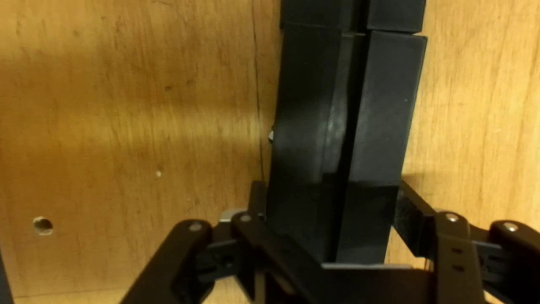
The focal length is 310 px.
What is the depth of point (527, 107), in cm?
16.5
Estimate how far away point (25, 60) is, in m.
0.146
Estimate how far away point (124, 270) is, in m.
0.173
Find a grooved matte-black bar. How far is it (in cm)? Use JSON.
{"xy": [396, 50], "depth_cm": 14.2}
